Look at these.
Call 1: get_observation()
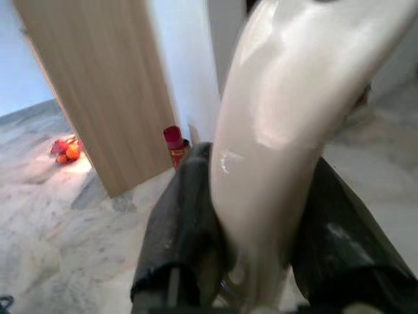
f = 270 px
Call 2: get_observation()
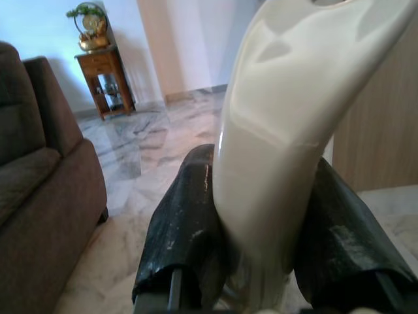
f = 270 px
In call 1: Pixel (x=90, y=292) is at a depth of 92.5 centimeters.
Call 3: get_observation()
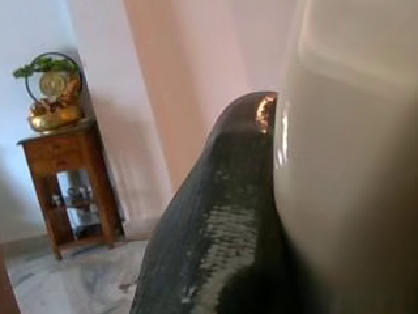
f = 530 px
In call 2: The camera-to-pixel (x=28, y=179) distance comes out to 87.1 centimeters.
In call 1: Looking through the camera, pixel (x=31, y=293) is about 95.7 centimeters away.
